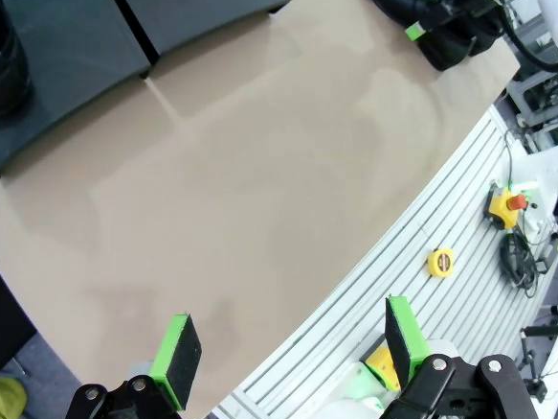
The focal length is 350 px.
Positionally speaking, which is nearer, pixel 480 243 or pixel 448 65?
pixel 448 65

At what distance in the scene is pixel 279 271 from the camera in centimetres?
41.9

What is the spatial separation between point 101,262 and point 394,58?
567 mm

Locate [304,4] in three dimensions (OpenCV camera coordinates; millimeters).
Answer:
(42, -349, 522)

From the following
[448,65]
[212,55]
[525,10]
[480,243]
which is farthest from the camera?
[525,10]

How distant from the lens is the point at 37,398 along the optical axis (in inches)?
36.34

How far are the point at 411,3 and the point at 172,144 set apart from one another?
501 millimetres

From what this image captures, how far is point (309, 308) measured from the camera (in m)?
0.423

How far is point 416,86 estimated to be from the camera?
0.573 metres

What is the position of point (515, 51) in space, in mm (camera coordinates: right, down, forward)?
(1702, -1157, 1919)

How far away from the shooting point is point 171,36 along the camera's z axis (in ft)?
1.177

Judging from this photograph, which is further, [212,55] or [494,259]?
[494,259]

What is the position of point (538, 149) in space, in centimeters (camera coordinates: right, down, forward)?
(209.2, -50.0, 223.3)

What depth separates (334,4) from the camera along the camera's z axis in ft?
1.792

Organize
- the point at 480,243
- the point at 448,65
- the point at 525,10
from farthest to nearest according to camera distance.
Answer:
the point at 525,10 → the point at 480,243 → the point at 448,65

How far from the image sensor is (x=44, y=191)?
13.34 inches

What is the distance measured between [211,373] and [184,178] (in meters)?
0.229

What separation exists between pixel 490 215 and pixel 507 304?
9.69 inches

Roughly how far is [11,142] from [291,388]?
21.09 inches

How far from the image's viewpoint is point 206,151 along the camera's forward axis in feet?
1.367

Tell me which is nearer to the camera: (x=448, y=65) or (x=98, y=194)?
(x=98, y=194)

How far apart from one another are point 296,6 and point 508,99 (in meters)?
2.486

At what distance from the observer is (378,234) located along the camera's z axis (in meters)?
0.479
